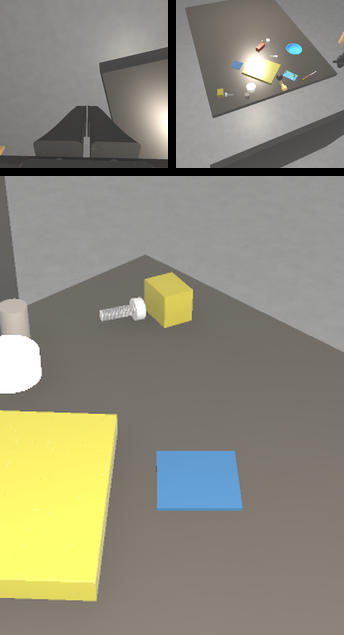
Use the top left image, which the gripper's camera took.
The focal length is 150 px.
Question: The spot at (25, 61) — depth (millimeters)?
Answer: 973 millimeters

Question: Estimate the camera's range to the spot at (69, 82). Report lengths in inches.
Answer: 40.4 inches

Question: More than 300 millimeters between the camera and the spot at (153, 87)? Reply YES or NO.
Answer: NO

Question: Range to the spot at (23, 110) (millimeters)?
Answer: 1171 millimeters

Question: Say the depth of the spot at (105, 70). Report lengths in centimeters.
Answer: 16.2 centimeters

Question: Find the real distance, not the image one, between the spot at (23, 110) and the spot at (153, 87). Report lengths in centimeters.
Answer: 116.2 centimeters

